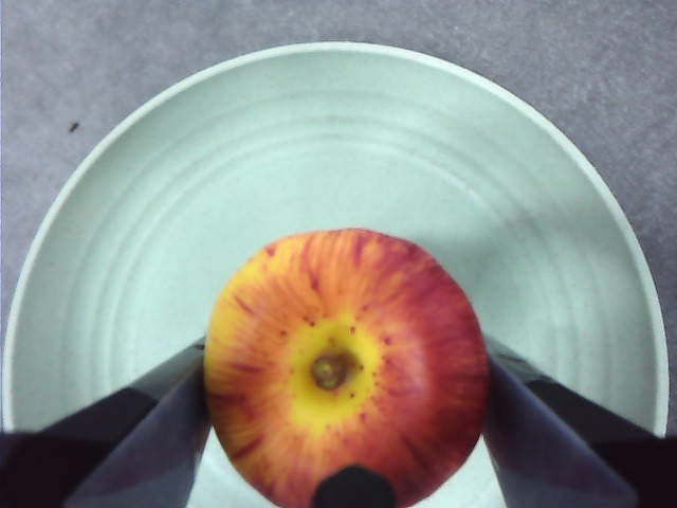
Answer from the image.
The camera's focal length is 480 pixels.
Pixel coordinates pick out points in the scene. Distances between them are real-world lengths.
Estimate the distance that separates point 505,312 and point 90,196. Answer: Straight line: 14.5 cm.
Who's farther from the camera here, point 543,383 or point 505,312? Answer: I think point 505,312.
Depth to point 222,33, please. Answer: Roughly 18.9 cm from the viewpoint.
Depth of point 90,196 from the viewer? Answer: I'd say 16.2 cm.
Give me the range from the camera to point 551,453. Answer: Point 551,453 sits about 9.0 cm away.
